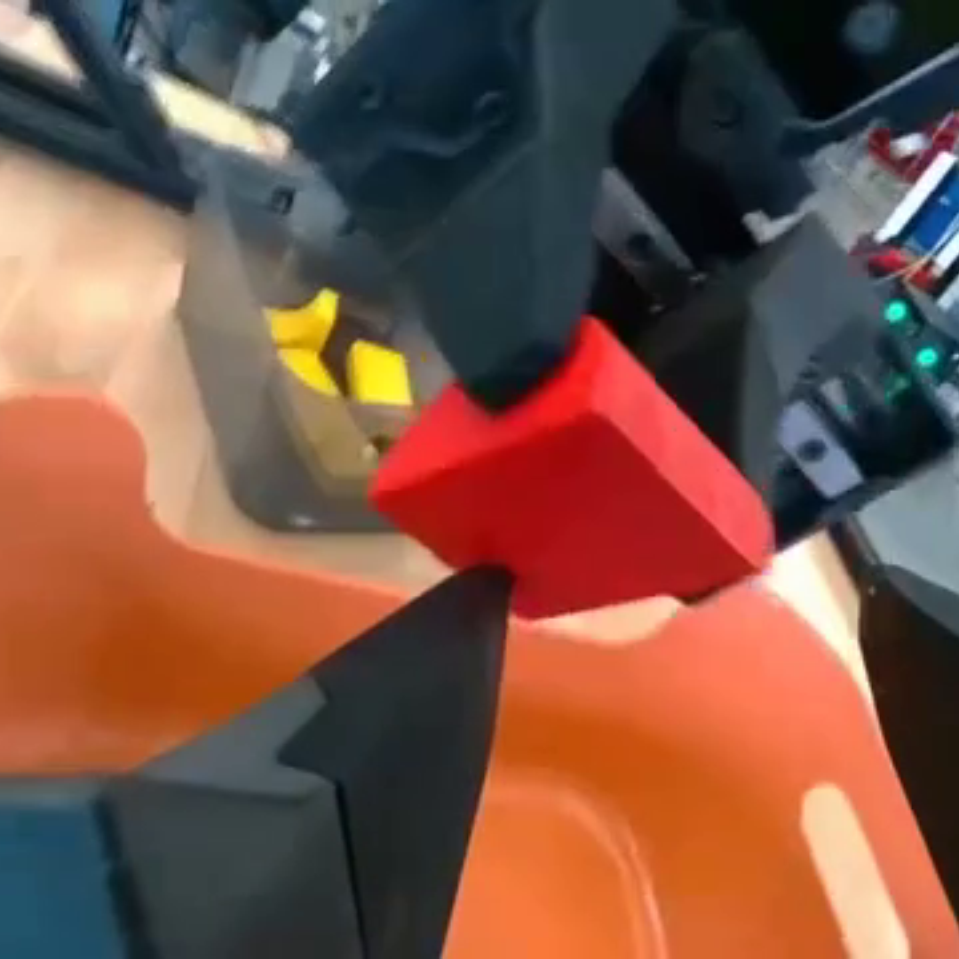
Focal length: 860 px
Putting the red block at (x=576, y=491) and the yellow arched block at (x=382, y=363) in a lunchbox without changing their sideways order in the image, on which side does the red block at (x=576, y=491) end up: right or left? right
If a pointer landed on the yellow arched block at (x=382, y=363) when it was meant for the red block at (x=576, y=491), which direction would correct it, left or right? right
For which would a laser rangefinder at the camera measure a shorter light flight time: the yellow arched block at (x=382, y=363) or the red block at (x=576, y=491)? the red block
